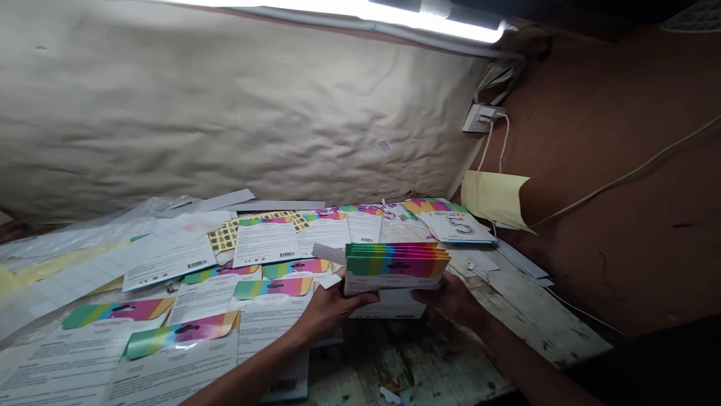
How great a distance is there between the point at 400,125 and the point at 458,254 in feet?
1.535

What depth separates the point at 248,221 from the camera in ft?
1.933

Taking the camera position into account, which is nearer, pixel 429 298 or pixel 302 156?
pixel 429 298

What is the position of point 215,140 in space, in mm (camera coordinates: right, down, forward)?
(-321, -185, 469)

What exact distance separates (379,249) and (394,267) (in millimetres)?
36

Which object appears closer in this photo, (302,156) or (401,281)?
(401,281)

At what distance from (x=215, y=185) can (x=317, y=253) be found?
37.8cm

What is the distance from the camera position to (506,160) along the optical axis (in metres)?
0.594

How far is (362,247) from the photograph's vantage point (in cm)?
29.3

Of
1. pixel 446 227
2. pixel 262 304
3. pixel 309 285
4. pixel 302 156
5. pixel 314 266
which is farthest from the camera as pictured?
pixel 446 227

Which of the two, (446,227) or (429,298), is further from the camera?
(446,227)

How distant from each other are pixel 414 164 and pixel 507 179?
0.905ft

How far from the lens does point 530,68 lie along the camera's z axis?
19.27 inches

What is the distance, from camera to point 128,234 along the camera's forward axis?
493 millimetres

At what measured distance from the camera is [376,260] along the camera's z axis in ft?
0.918

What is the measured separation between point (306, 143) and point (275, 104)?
121mm

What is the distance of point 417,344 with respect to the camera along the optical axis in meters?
0.350

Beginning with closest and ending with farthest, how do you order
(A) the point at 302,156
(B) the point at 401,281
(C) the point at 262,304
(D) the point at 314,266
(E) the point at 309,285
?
(B) the point at 401,281 → (C) the point at 262,304 → (E) the point at 309,285 → (D) the point at 314,266 → (A) the point at 302,156

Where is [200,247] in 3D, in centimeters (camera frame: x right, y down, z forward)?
(-35.7, 13.1, 47.4)

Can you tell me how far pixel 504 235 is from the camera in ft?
2.054

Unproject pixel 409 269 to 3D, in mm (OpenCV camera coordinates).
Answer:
(66, 120, 290)

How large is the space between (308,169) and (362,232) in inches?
10.69

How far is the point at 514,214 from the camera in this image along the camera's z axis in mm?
466
